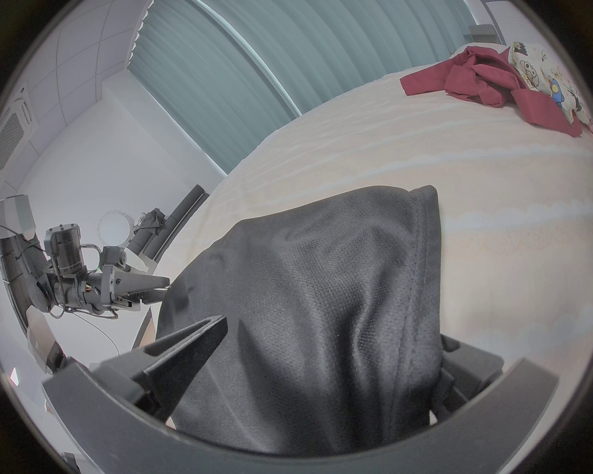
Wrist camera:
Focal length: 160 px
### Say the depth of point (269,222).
Estimated at 8.0 in.

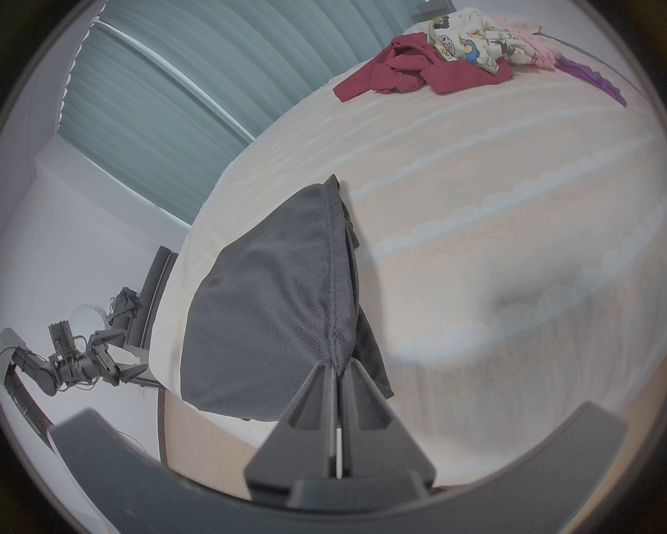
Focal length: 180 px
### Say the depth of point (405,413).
Estimated at 3.1 in.

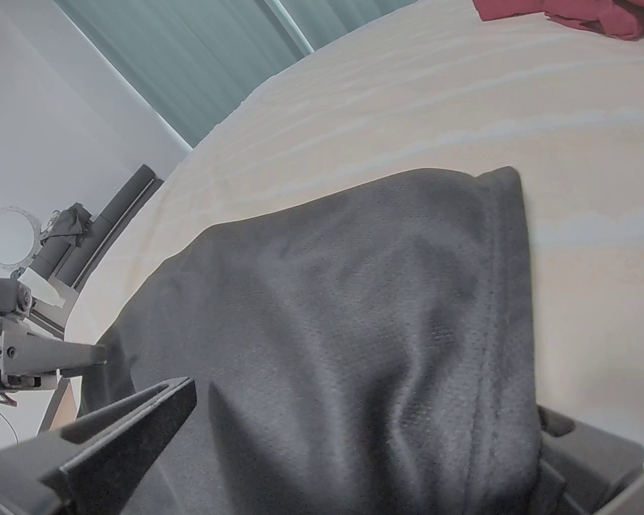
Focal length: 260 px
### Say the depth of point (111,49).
Estimated at 54.4 in.

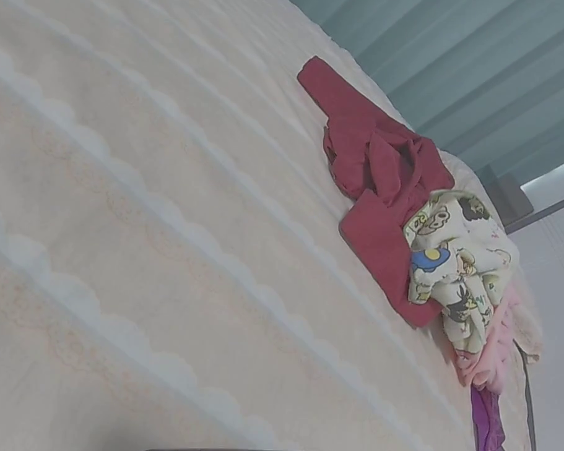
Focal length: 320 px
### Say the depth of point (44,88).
Estimated at 6.4 in.

